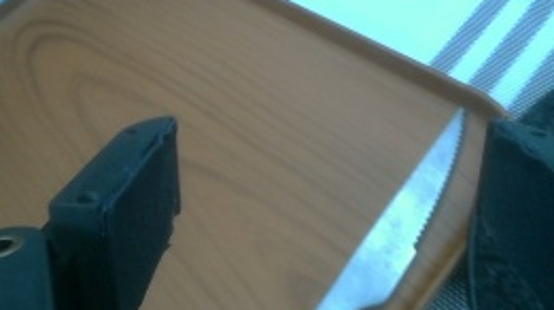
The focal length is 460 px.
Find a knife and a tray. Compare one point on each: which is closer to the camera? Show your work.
Knife: pixel (370, 279), depth: about 18.7 cm
Tray: pixel (134, 37), depth: about 31.3 cm
Depths: 18.7 < 31.3
Closer to the camera: knife
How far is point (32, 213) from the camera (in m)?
0.256
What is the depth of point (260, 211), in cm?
22.0
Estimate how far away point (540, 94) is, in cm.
21.5
